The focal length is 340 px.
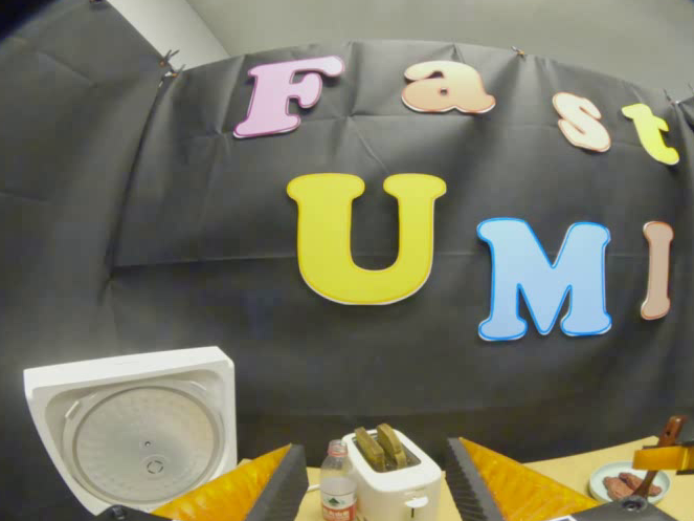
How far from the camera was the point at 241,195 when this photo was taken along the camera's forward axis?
786 millimetres

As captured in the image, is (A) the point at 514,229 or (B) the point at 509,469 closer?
(B) the point at 509,469

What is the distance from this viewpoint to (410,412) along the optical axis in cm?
70.6

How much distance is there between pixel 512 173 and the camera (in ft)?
2.40

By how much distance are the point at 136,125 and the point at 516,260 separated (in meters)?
1.16

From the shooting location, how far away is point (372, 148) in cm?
77.7

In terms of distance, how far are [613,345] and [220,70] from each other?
4.868 ft

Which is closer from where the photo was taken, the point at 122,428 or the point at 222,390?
the point at 122,428

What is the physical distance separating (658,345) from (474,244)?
2.266 feet

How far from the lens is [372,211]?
761 mm

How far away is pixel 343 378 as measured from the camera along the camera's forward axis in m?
0.72

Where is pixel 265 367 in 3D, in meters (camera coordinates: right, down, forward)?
(-0.198, 0.280, 0.733)

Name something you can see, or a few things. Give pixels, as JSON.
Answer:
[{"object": "spoon", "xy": [667, 436]}]

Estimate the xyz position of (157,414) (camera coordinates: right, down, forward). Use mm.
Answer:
(-219, 184, 292)

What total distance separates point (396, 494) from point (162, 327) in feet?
2.27

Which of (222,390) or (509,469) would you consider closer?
(509,469)

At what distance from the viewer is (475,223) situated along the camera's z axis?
73.5cm

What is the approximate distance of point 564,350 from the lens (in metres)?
0.67
